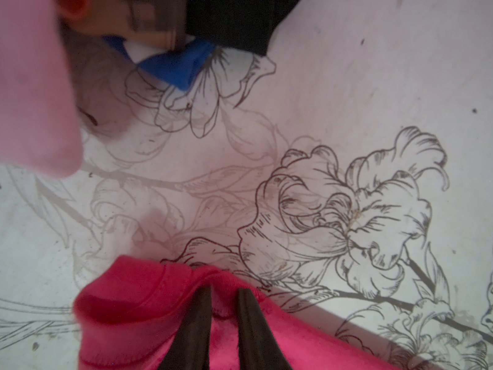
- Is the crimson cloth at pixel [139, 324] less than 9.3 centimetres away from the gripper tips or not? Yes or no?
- yes
